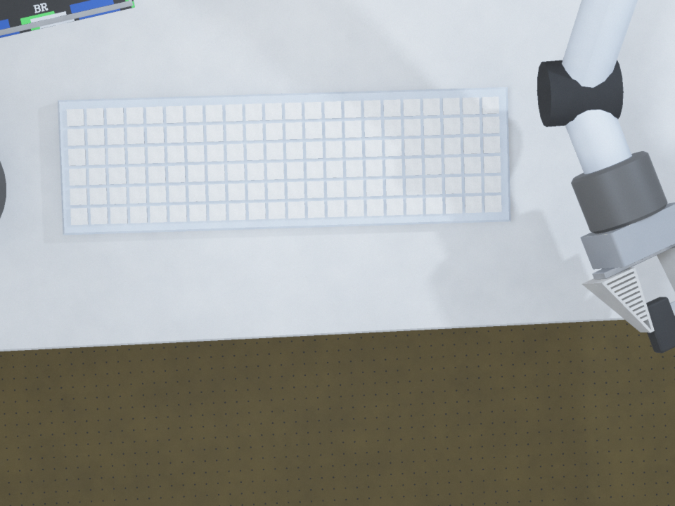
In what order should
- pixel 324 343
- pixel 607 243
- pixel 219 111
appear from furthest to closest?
pixel 324 343 > pixel 219 111 > pixel 607 243

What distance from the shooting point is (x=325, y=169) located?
1.019 m

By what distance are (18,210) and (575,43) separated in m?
0.548

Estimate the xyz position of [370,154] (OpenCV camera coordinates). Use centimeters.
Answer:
(3.1, -9.4, 101.6)

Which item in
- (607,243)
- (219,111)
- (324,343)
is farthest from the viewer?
(324,343)

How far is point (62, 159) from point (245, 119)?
180 mm

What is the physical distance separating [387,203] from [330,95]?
0.118 meters

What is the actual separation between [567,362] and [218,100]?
41.14 inches

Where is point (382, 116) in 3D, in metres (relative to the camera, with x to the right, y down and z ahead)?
(0.043, -0.132, 1.018)

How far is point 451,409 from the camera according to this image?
185.7 centimetres

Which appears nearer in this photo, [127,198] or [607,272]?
[607,272]

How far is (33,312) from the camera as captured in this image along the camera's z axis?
3.396 feet

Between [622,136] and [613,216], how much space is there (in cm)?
7.3

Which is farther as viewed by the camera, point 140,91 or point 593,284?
point 140,91

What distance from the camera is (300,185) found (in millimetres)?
1017

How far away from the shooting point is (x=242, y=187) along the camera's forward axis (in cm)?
101.6

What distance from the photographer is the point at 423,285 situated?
3.408ft

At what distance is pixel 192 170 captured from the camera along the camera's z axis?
1015 mm

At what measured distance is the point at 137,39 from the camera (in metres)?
1.027

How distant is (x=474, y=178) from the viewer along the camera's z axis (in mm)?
1018

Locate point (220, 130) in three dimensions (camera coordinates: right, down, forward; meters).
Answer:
(-0.112, -0.118, 1.014)

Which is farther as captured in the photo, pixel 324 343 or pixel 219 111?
pixel 324 343

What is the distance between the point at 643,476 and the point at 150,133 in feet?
4.025
